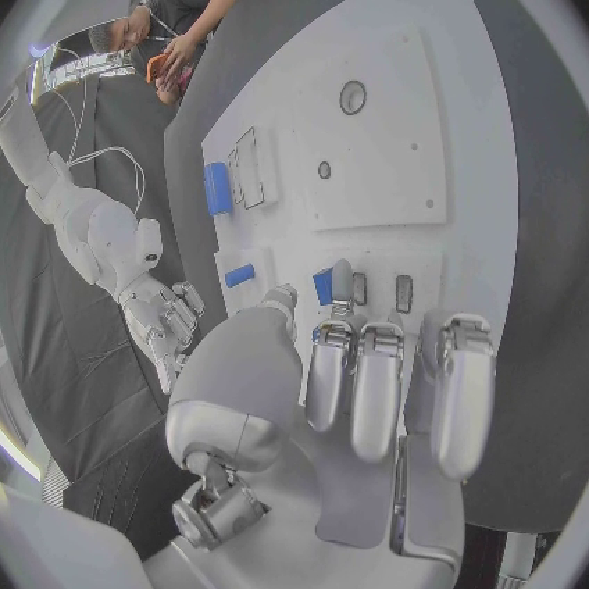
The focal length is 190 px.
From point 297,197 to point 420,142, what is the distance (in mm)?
114

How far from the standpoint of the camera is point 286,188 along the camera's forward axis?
0.586 feet

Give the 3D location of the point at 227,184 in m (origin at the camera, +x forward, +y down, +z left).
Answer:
(0.235, -0.123, 0.094)

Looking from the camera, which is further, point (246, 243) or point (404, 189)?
point (246, 243)

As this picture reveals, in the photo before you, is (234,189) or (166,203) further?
(166,203)

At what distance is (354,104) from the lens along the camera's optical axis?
10.3 cm

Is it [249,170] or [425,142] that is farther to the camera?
[249,170]

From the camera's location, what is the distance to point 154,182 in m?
0.798

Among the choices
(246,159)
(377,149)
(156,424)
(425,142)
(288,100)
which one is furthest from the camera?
(156,424)

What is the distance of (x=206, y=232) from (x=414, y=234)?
37.1 cm

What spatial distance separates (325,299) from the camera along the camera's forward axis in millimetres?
143

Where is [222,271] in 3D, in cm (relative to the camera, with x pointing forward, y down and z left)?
(30.4, -3.2, 12.1)

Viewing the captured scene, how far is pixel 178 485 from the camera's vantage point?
22.38 inches

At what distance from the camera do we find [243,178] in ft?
0.635

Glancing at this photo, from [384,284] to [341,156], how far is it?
0.275ft

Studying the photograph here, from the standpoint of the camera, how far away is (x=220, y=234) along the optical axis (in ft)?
0.989

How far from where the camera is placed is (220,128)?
22.5 cm

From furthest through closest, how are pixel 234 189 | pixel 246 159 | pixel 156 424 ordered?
pixel 156 424 > pixel 234 189 > pixel 246 159

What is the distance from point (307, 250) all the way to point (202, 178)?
27.7cm

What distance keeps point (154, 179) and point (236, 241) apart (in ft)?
3.174

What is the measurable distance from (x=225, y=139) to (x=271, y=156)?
108mm

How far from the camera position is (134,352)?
834mm

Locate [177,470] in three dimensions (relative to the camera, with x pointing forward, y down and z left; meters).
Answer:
(0.625, 0.654, 0.553)
